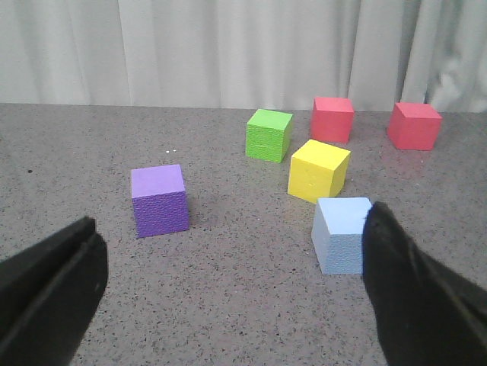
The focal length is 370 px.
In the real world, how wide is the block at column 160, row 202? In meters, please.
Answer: 0.059
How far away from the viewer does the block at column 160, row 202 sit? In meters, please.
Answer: 0.423
